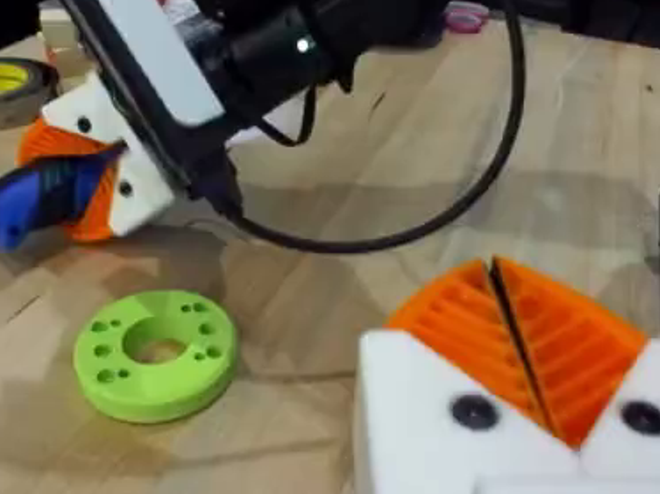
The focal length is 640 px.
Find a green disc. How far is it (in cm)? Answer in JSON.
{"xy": [145, 393], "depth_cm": 33.1}
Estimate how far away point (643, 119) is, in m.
0.68
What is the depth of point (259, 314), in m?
0.41
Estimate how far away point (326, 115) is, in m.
0.64
